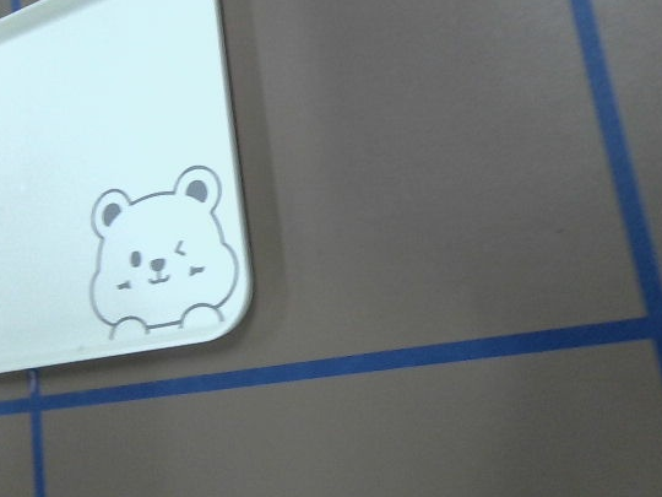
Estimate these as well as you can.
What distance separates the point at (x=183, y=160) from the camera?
0.374m
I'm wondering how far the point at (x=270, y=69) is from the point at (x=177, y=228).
0.118m
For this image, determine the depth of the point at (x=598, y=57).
0.273m
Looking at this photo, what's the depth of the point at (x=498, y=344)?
0.281m
